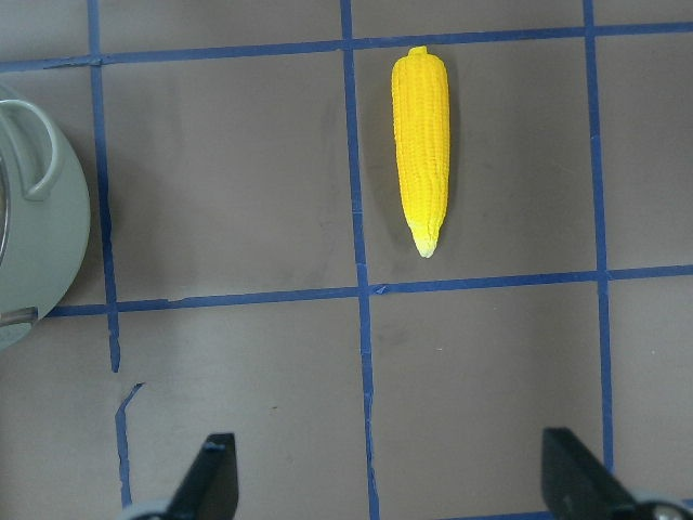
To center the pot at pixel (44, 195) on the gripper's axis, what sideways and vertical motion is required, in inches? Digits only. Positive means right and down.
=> [-9.4, -3.3]
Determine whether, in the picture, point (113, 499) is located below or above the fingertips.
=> below
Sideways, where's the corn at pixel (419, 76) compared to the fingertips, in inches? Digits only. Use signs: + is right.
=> +1.9
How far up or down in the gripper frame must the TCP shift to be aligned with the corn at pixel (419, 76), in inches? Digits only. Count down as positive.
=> -7.5
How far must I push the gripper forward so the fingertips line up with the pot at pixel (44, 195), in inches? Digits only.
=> 8.6
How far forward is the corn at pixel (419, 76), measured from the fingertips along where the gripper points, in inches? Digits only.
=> 11.9
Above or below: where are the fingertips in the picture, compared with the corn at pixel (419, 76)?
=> below
